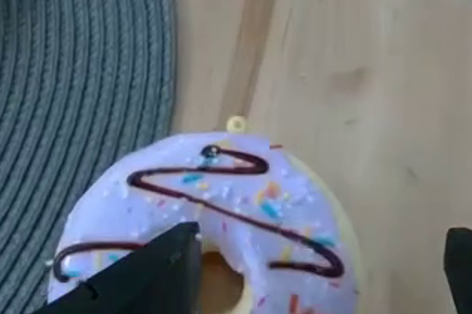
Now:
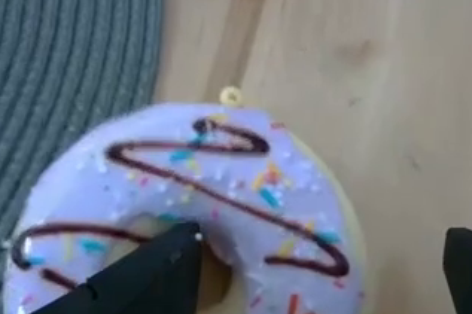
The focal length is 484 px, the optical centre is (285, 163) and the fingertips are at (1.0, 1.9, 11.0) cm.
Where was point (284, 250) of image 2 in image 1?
[284, 255]
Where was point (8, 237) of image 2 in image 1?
[50, 258]
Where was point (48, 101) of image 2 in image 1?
[81, 141]
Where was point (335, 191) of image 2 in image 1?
[329, 201]
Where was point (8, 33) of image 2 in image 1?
[46, 84]
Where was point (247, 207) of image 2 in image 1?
[250, 219]
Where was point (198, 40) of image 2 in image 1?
[209, 76]
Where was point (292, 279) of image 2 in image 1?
[292, 280]
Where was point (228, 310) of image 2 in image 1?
[239, 310]
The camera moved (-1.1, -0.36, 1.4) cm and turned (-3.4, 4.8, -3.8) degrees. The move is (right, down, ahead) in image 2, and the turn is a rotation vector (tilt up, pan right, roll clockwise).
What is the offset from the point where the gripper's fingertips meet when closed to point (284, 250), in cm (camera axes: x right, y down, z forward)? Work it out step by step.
Same point in image 1: (284, 255)
Lens distortion: small
Without the rotation = (284, 255) rotated by (3.4, -4.8, 3.8) degrees = (238, 224)
Disparity in x = 238 − 284 = -46 px
Pixels from centre = 238 − 285 = -47 px
Depth = (focal length × move right − pixels from centre × move ahead) / disparity = (484 × (-1.1) − (-47) × 1.4) / (-46) = (-532.4 − (-65.8)) / (-46) = -466.6 / (-46) = 10.1 cm
Right of the camera = (x − centre x) × depth / focal length = (284 − 285) × 10.1 / 484 = 0.0 cm
Down from the camera = (y − centre y) × depth / focal length = (250 − 163) × 10.1 / 484 = 1.8 cm
Offset = (right, down, depth) − fingertips = (0.0, 1.8, 10.1) − (1.0, 1.9, 11.0) = (-1.0, -0.1, -0.9) cm
Would closing now pinch that exact spot? yes
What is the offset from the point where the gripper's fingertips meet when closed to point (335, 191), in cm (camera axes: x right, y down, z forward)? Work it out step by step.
Same point in image 1: (329, 201)
Lens distortion: small
Without the rotation = (329, 201) rotated by (3.4, -4.8, 3.8) degrees = (287, 174)
Disparity in x = 287 − 335 = -48 px
Pixels from centre = 287 − 285 = 2 px
Depth = (focal length × move right − pixels from centre × move ahead) / disparity = (484 × (-1.1) − 2 × 1.4) / (-48) = (-532.4 − 2.8) / (-48) = -535.2 / (-48) = 11.2 cm
Right of the camera = (x − centre x) × depth / focal length = (335 − 285) × 11.2 / 484 = 1.2 cm
Down from the camera = (y − centre y) × depth / focal length = (191 − 163) × 11.2 / 484 = 0.6 cm
Offset = (right, down, depth) − fingertips = (1.2, 0.6, 11.2) − (1.0, 1.9, 11.0) = (0.2, -1.3, 0.2) cm
Would closing now pinch that exact spot? maybe
